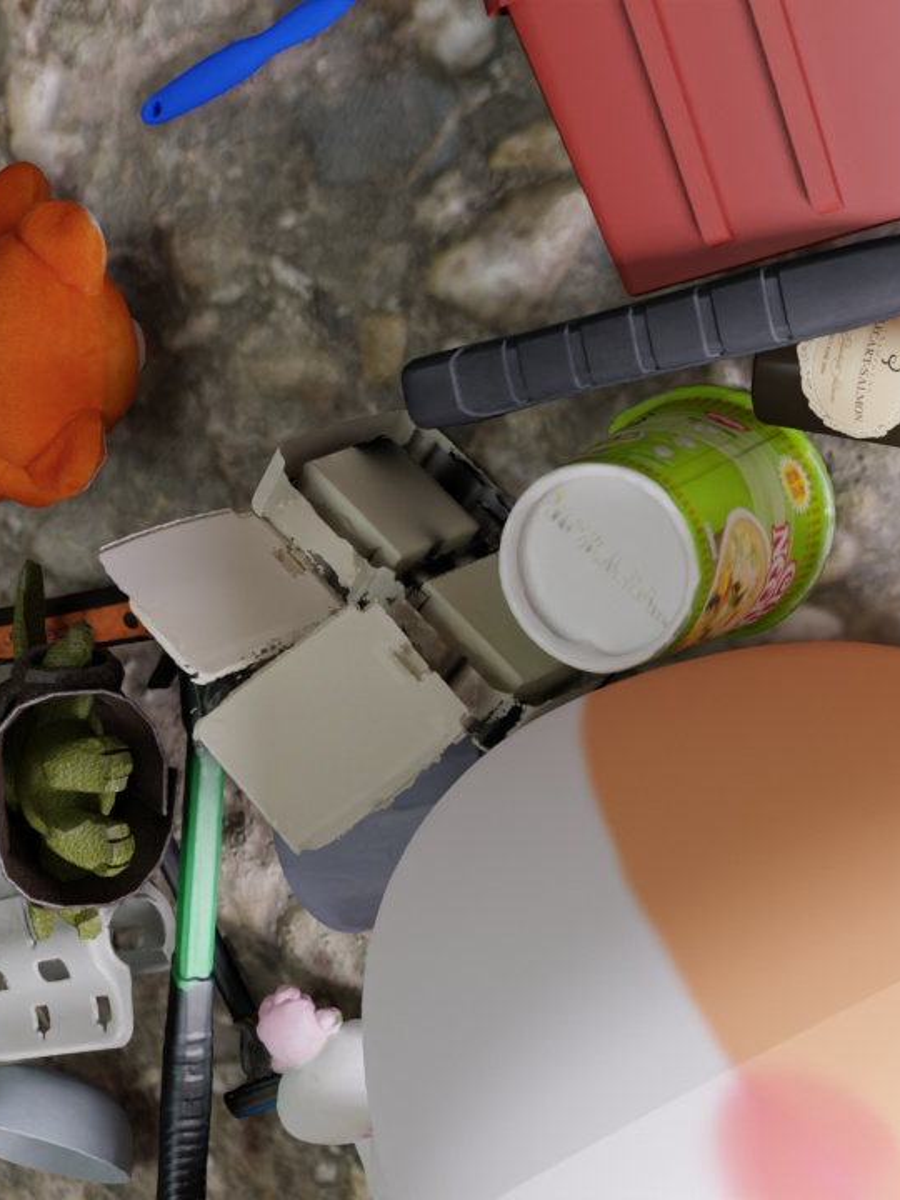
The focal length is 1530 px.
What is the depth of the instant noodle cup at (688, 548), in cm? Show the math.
Opposite edges: (502, 533), (834, 533)
Real span across the view ≈ 11.7 cm
Span in the image = 834 − 502 = 332 px
Depth = focal length × real span / span in the image = 1530 × 11.7 / 332 = 53.9 cm
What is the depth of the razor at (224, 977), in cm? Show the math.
Opposite edges: (174, 840), (258, 1116)
Real span across the view ≈ 14.4 cm
Span in the image = √((258 − 174)² + (1116 − 840)²) = 288 px
Depth = focal length × real span / span in the image = 1530 × 14.4 / 288 = 76.5 cm
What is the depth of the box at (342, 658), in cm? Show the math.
Opposite edges: (182, 672), (502, 489)
Real span across the view ≈ 13.6 cm
Span in the image = √((502 − 182)² + (672 − 489)²) = 369 px
Depth = focal length × real span / span in the image = 1530 × 13.6 / 369 = 56.4 cm
